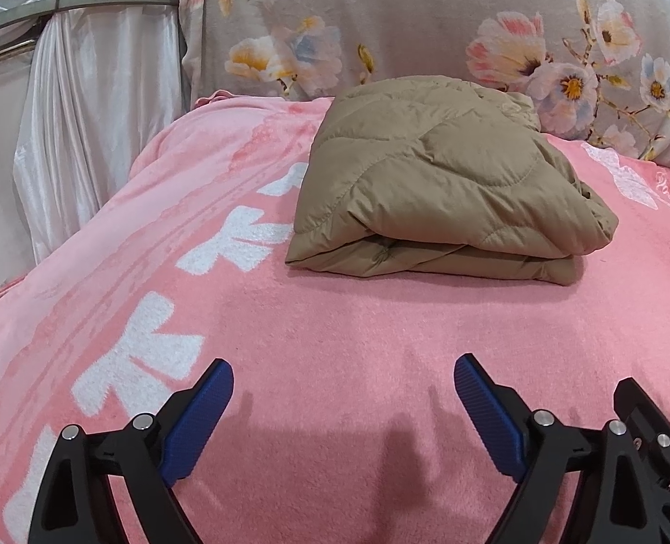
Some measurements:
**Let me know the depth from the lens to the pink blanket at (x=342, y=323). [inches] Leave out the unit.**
7.4

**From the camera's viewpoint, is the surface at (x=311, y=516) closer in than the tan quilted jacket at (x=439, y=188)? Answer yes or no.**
Yes

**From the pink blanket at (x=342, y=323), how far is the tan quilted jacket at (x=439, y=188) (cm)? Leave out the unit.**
10.4

